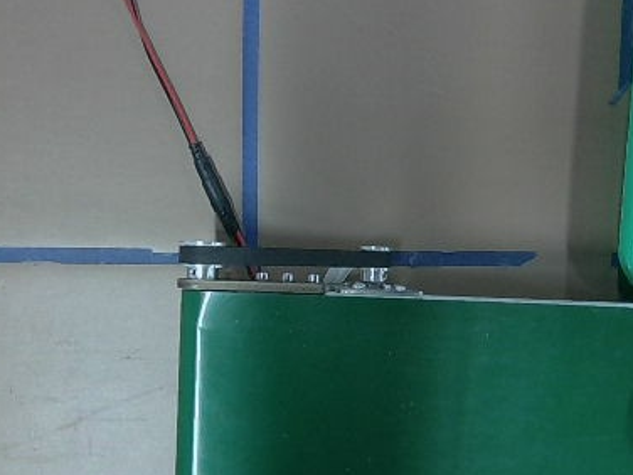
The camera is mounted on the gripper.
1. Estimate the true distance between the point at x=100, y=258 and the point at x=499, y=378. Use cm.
About 25.6 cm, straight-line.
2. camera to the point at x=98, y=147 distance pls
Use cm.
49.6 cm, roughly.
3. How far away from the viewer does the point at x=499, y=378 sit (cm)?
Its depth is about 43.5 cm.
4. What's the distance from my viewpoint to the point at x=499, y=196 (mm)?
Around 508 mm.
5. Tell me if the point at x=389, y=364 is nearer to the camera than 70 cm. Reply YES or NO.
YES
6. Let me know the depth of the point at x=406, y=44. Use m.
Roughly 0.505 m.
